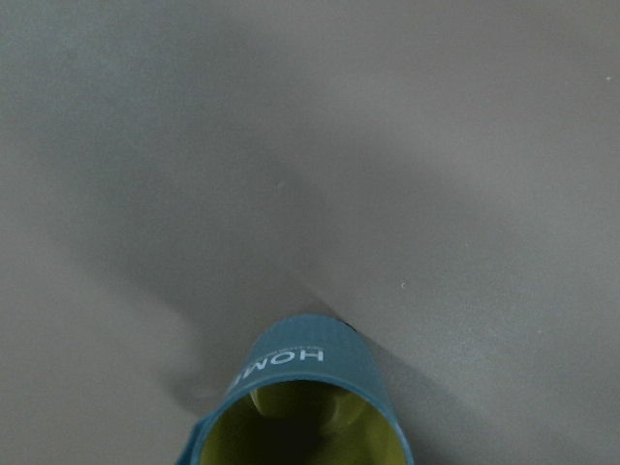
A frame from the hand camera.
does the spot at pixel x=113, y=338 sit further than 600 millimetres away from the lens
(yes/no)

no

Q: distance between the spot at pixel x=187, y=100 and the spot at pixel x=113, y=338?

I'd say 147 millimetres.

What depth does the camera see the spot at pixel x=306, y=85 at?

That's 252 millimetres.

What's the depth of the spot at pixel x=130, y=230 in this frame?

Somewhere near 261 millimetres.

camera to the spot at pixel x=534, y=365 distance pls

Somewhere near 258 millimetres.

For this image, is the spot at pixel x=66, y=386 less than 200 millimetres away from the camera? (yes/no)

no

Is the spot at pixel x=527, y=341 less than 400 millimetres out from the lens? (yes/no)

yes

